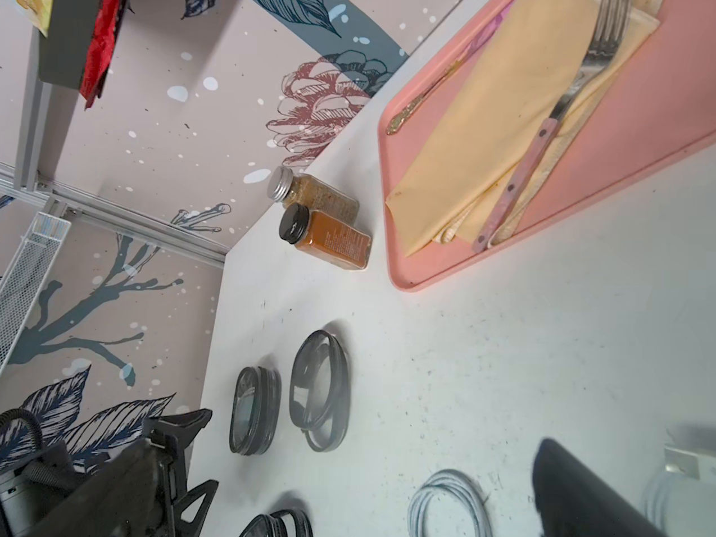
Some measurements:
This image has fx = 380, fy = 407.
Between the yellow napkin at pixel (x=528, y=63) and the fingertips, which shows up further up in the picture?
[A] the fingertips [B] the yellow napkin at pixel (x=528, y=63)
B
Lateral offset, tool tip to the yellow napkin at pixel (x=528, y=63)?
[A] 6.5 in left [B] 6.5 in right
B
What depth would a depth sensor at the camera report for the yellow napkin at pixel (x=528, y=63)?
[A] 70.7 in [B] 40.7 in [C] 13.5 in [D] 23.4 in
C
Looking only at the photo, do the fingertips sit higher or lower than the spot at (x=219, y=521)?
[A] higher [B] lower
A
